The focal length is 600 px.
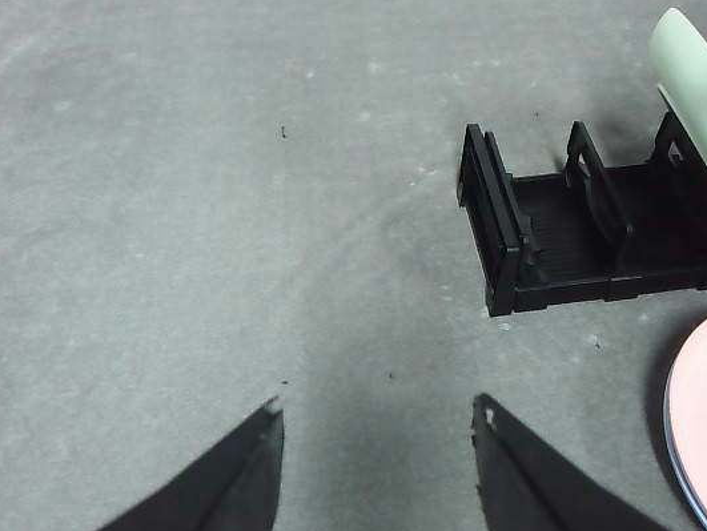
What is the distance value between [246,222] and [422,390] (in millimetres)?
201

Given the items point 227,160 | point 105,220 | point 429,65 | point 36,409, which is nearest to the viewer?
point 36,409

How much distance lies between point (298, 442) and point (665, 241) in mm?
303

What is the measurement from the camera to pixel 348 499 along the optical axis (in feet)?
1.19

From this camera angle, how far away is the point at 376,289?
1.480ft

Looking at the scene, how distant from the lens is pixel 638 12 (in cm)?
63.5

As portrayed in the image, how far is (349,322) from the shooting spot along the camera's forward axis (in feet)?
1.43

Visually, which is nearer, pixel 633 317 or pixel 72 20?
pixel 633 317

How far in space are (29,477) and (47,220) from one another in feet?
0.70

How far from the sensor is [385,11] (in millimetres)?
658

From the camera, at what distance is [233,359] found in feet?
1.39

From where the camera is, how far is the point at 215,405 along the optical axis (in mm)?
405

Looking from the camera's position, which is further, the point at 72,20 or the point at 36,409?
the point at 72,20

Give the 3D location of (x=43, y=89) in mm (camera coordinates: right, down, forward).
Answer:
(-301, -171, 607)

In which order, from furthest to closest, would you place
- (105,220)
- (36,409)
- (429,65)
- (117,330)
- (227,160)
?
(429,65)
(227,160)
(105,220)
(117,330)
(36,409)

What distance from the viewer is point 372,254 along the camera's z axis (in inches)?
18.49

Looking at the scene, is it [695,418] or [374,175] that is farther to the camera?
[374,175]

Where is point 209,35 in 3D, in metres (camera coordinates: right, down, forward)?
(-0.150, -0.242, 0.647)

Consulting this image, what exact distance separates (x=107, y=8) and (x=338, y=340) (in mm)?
496

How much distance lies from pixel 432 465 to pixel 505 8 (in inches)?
19.70

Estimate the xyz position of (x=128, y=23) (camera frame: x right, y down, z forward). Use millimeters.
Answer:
(-241, -260, 667)

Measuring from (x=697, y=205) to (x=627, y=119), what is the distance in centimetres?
14.1

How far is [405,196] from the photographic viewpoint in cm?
50.3
